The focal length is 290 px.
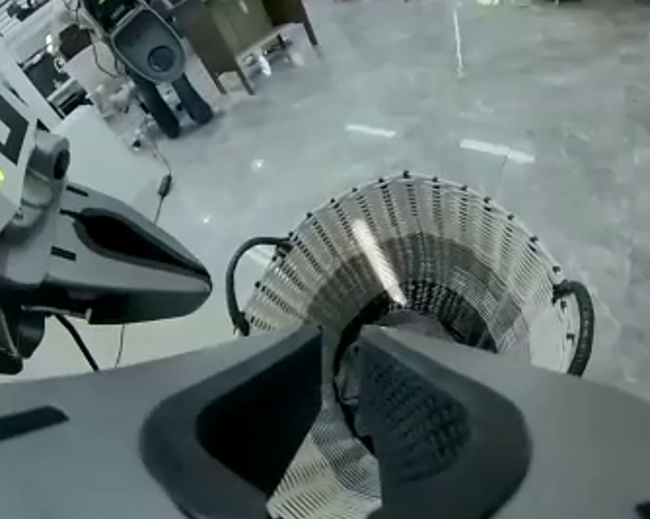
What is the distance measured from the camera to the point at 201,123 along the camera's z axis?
1.92 metres

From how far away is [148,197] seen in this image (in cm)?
161.2

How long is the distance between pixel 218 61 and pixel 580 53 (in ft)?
7.57

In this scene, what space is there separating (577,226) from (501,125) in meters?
0.48

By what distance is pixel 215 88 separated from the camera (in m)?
2.25

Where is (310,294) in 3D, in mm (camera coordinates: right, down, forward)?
(-24, 59, 498)

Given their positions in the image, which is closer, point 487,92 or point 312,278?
point 312,278

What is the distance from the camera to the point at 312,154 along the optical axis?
3.940 ft

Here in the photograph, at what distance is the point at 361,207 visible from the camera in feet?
1.50

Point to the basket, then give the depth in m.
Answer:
(431, 249), 0.535 m

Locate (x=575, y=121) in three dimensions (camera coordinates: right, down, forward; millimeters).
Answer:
(883, -438, 753)

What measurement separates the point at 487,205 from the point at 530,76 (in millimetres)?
1138

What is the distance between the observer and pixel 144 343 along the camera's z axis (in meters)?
1.02

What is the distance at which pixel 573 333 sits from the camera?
0.726 feet

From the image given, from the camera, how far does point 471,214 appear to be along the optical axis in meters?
0.38

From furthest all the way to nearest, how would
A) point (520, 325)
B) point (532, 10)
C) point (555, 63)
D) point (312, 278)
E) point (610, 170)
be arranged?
point (532, 10)
point (555, 63)
point (610, 170)
point (312, 278)
point (520, 325)

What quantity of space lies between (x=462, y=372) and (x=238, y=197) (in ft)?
4.18

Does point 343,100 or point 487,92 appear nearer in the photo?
point 487,92
